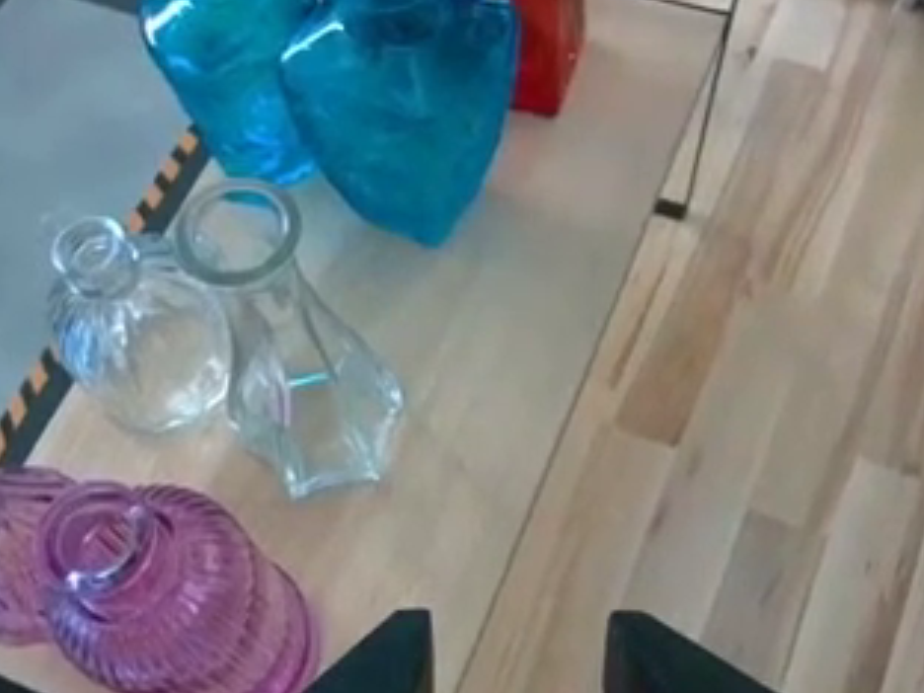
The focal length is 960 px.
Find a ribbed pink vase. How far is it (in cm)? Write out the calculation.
Pixel: (179, 611)
Endpoints: (96, 677), (243, 531)
Size in the image = sqrt((243 - 96)^2 + (677 - 531)^2) = 207 px
Real size: about 5.5 cm
Depth = focal length * real size / size in the image = 960 * 5.5 / 207 = 25.5 cm
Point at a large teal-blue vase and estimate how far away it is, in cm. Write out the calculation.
Pixel: (401, 54)
Endpoints: (284, 51), (506, 117)
Size in the image = sqrt((506 - 284)^2 + (117 - 51)^2) = 232 px
Real size: about 8.5 cm
Depth = focal length * real size / size in the image = 960 * 8.5 / 232 = 35.2 cm
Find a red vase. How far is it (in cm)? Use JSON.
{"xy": [552, 19], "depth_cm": 40.4}
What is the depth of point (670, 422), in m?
0.530
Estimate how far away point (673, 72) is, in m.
0.435
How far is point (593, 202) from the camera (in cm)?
41.1
